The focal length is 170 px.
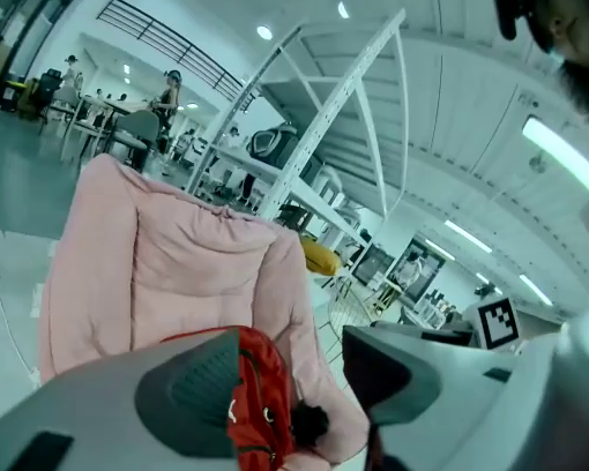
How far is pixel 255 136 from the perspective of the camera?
2.362 ft

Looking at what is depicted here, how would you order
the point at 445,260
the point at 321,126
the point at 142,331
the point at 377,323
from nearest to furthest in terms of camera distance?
1. the point at 377,323
2. the point at 142,331
3. the point at 321,126
4. the point at 445,260

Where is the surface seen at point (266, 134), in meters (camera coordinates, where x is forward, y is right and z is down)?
(0.676, -0.117, -0.429)

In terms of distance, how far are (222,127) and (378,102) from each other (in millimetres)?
997

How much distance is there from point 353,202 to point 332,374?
6.993ft

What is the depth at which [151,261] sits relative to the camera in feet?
0.948

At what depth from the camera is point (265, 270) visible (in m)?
0.532

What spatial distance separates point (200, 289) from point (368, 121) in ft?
2.790

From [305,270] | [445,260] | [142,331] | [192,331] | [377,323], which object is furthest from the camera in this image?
[445,260]

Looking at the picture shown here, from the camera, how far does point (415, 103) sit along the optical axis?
1.614m

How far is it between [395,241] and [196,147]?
5977mm

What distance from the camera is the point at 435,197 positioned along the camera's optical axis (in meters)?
3.165

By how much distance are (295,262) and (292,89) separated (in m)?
0.805

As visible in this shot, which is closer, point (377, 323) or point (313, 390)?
point (377, 323)

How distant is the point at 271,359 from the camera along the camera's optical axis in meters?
0.358

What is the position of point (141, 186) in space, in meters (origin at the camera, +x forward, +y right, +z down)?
(0.278, -0.309, -0.103)

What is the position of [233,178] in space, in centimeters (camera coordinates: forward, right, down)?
(421.9, -154.4, -147.8)

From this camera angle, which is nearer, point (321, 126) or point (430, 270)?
point (321, 126)

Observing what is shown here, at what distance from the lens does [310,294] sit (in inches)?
22.11

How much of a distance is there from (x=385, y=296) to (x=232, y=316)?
11.647ft

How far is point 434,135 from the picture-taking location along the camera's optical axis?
1.869 m

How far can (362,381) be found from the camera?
0.216ft

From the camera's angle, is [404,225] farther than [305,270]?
Yes
